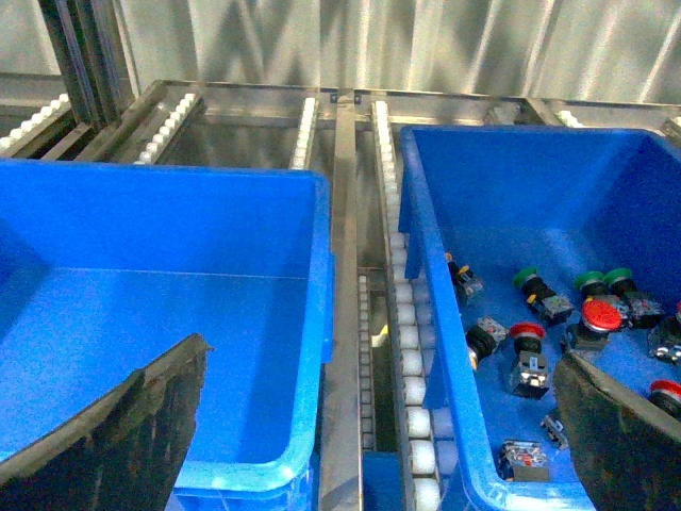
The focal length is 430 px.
(1) Please state the horizontal and vertical adjustment that aligns the gripper's axis with the button crate at (x=447, y=352). Answer in mm. No need to be exact. Tell me briefly.
Solution: About 75 millimetres right and 157 millimetres down.
(2) Going 120 millimetres along the direction the fingers point: short of the button crate at (x=447, y=352) still? Reply YES or NO.
Solution: YES
